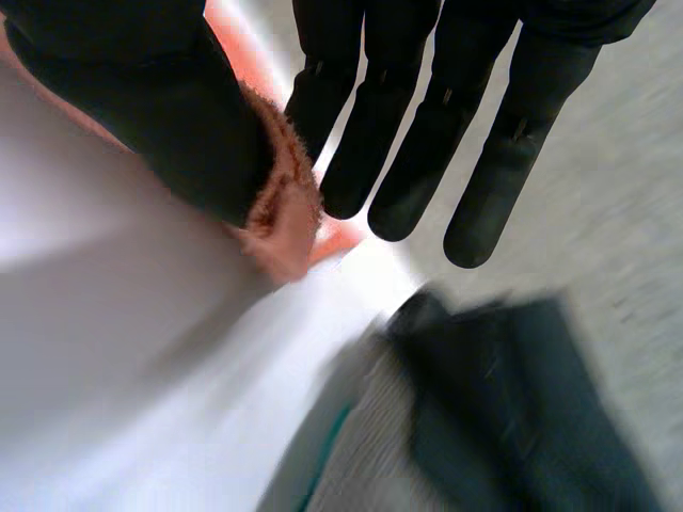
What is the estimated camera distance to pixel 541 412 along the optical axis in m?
0.158

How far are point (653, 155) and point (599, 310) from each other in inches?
7.88

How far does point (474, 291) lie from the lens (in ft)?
1.902

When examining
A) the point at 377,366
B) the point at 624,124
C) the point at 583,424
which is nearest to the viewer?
the point at 583,424

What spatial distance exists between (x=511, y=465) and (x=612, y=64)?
0.465 m

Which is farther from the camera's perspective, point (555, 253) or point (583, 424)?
point (555, 253)

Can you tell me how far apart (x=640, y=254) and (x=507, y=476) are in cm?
46.3

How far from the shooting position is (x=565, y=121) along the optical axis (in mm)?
481

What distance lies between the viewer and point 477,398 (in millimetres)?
171

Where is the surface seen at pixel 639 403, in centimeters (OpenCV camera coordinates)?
(40.7, 20.4, 56.1)

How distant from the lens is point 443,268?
583 millimetres

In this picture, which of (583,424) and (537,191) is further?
(537,191)

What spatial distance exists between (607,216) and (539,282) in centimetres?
11.3

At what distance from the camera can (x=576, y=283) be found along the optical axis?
53.8cm

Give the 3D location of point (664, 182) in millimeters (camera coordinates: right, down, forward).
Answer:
(370, -79, 471)

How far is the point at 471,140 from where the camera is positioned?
524 millimetres

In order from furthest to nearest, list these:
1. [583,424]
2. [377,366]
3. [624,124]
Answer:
[624,124] > [377,366] > [583,424]

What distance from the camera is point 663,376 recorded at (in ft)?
1.769

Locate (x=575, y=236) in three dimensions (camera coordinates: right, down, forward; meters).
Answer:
(0.296, -0.020, 0.519)

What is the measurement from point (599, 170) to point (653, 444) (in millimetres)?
393

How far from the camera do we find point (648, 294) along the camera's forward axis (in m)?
0.515

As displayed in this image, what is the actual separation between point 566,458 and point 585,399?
0.076ft

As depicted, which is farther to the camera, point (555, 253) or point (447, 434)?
point (555, 253)
